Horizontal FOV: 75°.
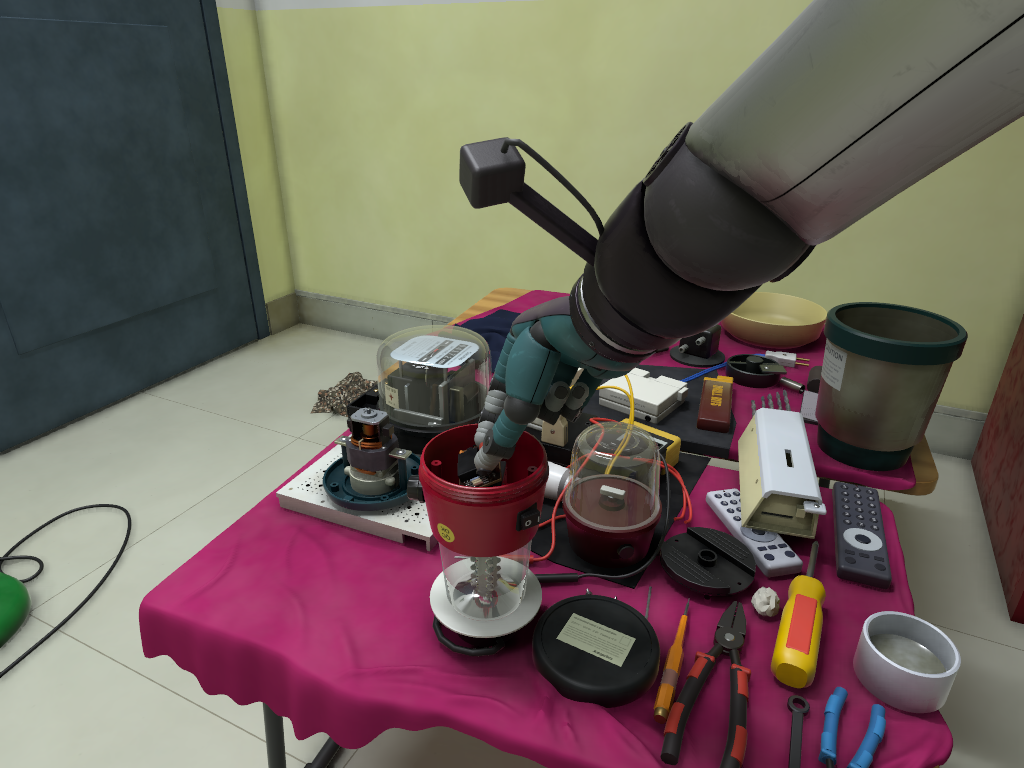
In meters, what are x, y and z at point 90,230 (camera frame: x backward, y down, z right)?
(-1.518, -0.351, -0.963)

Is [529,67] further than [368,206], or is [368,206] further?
[368,206]

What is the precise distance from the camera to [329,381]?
1.787 meters

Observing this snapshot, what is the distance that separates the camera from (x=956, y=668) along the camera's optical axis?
452mm

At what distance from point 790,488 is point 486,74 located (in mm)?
1338

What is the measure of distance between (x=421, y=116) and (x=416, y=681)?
153.6 cm

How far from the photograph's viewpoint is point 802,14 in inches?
8.34

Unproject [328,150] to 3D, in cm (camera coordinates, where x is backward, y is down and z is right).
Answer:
(-188.2, -66.1, -52.0)

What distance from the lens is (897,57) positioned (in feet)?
0.581

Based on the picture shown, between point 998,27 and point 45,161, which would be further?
point 45,161

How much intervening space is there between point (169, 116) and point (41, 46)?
30.6 cm

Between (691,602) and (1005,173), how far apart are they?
1.172 meters

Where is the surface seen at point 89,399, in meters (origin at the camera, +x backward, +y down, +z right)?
(-1.597, 0.037, -1.016)

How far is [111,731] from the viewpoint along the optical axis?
0.849 meters

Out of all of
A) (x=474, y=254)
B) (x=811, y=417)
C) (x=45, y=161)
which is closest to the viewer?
(x=811, y=417)

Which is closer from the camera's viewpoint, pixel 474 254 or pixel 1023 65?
pixel 1023 65

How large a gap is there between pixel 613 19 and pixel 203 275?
1231mm

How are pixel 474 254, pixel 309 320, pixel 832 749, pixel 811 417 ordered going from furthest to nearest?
pixel 309 320
pixel 474 254
pixel 811 417
pixel 832 749

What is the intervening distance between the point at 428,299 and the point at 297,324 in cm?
52.3

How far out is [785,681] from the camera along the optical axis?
478 millimetres

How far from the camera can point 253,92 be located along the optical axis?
1.854 m

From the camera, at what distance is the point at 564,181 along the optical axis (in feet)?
1.004

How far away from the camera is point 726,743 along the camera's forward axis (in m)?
0.435
